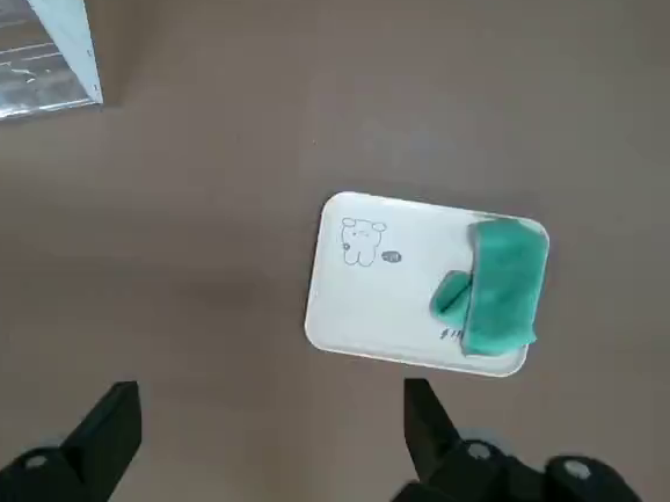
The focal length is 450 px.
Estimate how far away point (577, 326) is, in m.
0.611
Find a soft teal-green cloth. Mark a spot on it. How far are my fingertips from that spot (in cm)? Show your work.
Where the fingertips would meet: pixel (275, 383), depth ~ 15.6 cm
Soft teal-green cloth: pixel (490, 302), depth ~ 58.5 cm
Ahead = object depth - fingertip depth = 58.5 - 15.6 = 42.9 cm
Right of the fingertips ~ 25.7 cm
Down from the fingertips ~ 4.5 cm
Total distance = sqrt(ahead**2 + right**2 + down**2) = sqrt(42.9**2 + 25.7**2 + 4.5**2) = 50.2 cm
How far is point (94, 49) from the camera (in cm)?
59.9
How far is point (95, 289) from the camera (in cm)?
62.9
